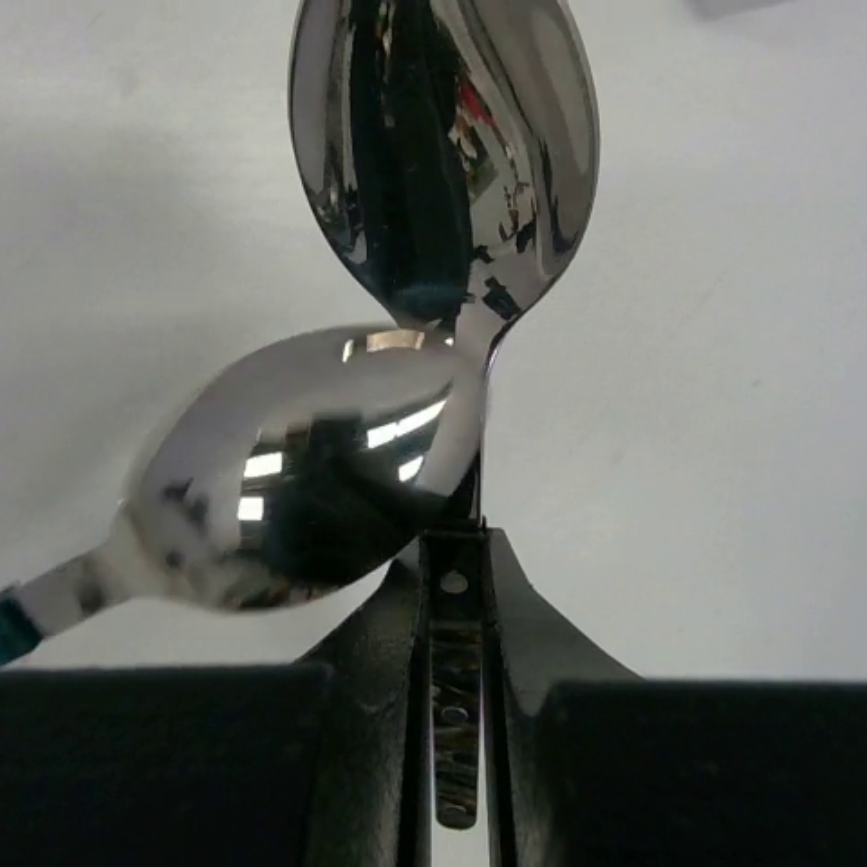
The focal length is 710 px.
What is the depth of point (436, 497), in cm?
12.2
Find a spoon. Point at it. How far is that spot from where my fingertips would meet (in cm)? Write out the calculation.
Where the fingertips would meet: at (461, 530), depth ~ 14.9 cm
Spoon: at (443, 116), depth ~ 10.0 cm
Forward = object depth - fingertip depth = 10.0 - 14.9 = -4.9 cm
Right of the fingertips ~ -0.2 cm
Down from the fingertips ~ -6.4 cm
Straight-line distance = sqrt(forward**2 + right**2 + down**2) = sqrt((-4.9)**2 + (-0.2)**2 + (-6.4)**2) = 8.1 cm
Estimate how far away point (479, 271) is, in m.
0.111
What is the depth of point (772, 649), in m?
0.392
